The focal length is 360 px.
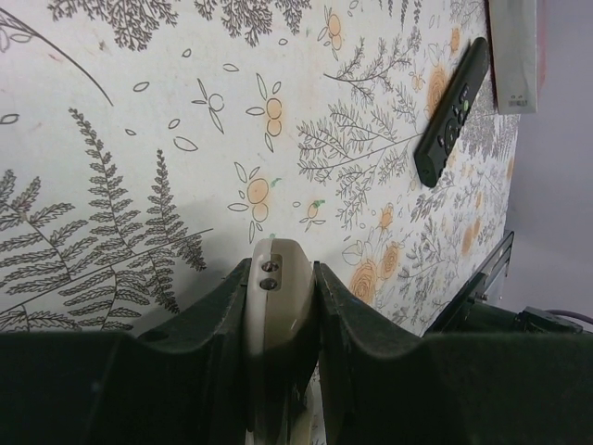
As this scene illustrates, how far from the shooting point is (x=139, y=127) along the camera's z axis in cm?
11.5

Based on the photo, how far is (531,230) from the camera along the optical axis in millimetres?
650

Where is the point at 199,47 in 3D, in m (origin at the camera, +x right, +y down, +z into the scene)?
(-0.031, -0.062, 0.126)

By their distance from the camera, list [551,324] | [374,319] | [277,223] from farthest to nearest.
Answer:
[551,324], [277,223], [374,319]

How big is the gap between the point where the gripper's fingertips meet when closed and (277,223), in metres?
0.031

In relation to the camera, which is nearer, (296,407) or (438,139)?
(296,407)

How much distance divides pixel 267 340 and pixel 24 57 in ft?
0.308

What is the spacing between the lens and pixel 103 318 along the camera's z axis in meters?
0.116

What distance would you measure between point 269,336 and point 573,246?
0.717 meters

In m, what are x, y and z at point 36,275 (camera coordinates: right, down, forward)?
(-0.070, 0.014, 0.100)

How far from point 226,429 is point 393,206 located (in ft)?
0.710

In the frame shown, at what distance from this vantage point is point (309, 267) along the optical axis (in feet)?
0.391

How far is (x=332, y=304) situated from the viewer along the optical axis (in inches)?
3.83

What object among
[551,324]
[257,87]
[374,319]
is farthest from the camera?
[551,324]

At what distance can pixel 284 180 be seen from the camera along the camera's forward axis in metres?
0.172

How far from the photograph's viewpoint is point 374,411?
54mm

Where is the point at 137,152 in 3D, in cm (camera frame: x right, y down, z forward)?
(-4.9, -2.3, 11.6)

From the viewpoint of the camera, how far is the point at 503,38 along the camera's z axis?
36.5cm

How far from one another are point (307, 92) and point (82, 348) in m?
0.161

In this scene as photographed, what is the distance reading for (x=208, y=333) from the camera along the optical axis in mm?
78

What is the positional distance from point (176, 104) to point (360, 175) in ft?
0.431

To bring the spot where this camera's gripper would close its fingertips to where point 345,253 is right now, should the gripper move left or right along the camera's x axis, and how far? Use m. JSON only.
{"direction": "right", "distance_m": 0.036}

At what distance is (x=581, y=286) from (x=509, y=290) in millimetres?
114

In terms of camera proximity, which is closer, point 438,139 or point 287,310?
point 287,310

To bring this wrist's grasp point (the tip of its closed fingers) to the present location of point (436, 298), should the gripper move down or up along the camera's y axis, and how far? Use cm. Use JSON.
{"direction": "down", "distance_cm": 6.1}

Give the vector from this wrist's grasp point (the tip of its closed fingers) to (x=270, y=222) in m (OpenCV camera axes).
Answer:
(-0.008, -0.019, 0.020)

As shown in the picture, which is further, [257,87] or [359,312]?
[257,87]
